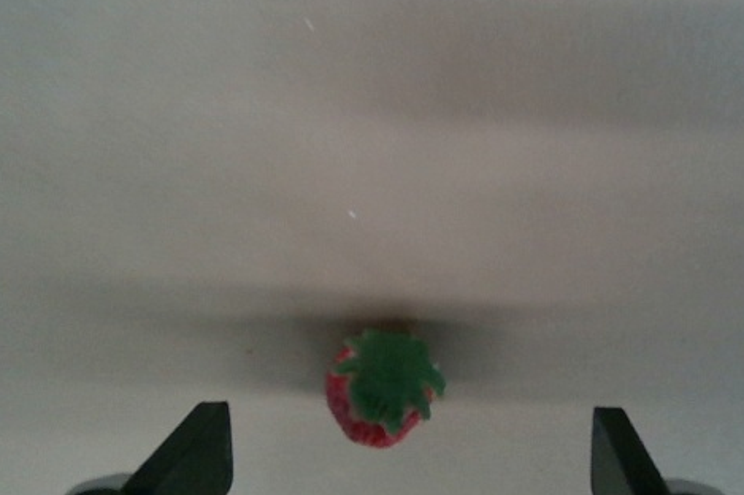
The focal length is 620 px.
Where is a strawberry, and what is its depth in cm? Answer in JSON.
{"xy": [384, 381], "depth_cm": 17.0}
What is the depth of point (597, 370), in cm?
19.6
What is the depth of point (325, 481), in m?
0.21
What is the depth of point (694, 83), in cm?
16.1
